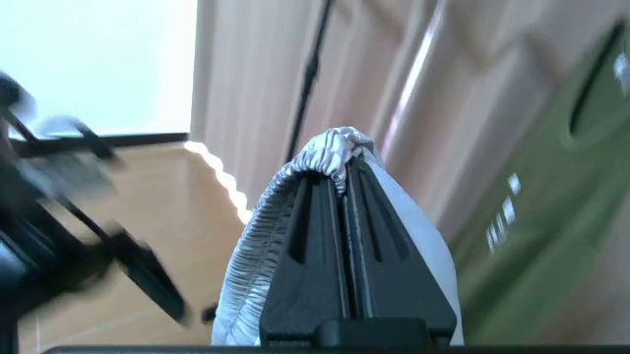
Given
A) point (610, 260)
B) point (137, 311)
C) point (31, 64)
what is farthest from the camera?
point (31, 64)

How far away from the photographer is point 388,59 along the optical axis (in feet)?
2.425

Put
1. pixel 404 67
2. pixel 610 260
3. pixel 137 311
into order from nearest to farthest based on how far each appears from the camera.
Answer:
pixel 610 260, pixel 404 67, pixel 137 311

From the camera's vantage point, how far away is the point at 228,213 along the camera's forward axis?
1415 mm

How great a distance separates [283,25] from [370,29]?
0.328 meters

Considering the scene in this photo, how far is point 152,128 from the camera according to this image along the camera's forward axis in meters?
1.838

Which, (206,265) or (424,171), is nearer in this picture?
(424,171)

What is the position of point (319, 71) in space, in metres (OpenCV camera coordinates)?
(0.016, -0.302, 0.896)

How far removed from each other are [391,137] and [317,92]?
0.269 meters

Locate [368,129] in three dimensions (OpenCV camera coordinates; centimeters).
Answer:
(14.4, -13.0, 83.9)

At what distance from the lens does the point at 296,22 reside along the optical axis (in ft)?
3.051

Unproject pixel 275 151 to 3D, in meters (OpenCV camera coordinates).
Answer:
(-0.142, -0.099, 1.179)

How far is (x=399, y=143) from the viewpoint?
789mm

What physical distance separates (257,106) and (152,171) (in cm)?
76.5

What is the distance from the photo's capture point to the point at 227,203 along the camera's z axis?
4.830 ft

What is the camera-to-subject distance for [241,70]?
121.4 centimetres

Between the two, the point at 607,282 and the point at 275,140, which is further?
the point at 275,140

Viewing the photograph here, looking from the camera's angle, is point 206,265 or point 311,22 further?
point 206,265

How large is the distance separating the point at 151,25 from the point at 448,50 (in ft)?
4.812

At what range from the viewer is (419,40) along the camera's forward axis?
68.1cm

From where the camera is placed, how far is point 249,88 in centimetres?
120.2

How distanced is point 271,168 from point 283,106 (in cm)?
25.8

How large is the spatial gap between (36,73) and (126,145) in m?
0.492
